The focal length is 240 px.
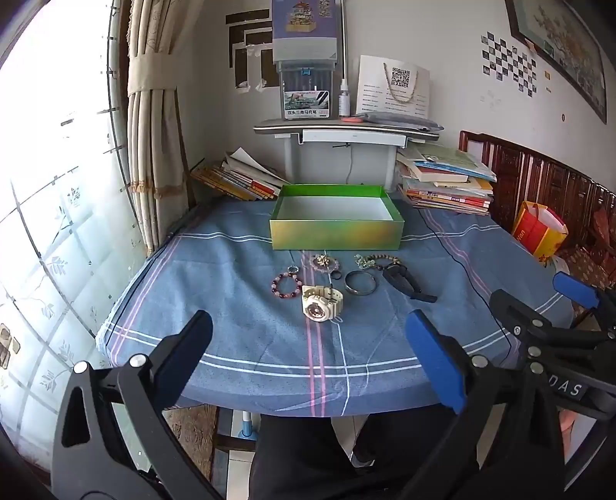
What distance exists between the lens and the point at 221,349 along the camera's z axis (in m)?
0.30

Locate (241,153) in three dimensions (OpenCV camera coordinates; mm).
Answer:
(-183, -252, 604)

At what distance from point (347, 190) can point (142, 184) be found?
20.45 inches

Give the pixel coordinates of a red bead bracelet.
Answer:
(287, 285)

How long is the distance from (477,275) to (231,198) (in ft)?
2.38

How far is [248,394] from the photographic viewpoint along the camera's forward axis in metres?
0.25

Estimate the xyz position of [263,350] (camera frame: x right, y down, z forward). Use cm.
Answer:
(-6.2, 14.9, 30.4)

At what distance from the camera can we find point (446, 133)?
73.0 centimetres

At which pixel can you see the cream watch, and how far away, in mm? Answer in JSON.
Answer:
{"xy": [319, 304], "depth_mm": 329}

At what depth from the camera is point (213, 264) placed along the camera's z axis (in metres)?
0.47

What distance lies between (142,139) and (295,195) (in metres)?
0.42

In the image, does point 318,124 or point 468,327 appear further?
point 318,124

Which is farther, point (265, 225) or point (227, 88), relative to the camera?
point (227, 88)

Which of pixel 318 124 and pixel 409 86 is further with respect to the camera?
pixel 409 86

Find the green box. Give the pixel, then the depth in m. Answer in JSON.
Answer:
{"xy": [336, 230], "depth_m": 0.469}

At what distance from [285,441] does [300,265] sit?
0.35 meters

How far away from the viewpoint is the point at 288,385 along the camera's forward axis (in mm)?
261

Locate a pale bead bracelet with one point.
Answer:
(324, 262)

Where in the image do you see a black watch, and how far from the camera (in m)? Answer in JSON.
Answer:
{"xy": [404, 282], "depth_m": 0.410}

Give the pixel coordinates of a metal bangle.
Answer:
(360, 287)

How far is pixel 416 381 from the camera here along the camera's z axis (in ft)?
0.83

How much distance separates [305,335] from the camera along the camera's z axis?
0.33 m

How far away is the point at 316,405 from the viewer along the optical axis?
259 millimetres
